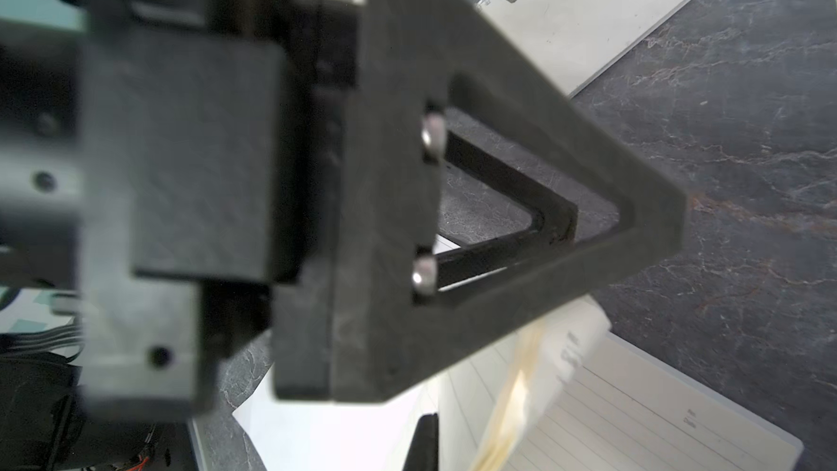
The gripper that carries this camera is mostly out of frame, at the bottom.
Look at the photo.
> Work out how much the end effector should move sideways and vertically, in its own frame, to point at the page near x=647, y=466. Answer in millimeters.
102 mm to the right, 67 mm down
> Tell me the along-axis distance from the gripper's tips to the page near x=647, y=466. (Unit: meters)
about 0.04 m
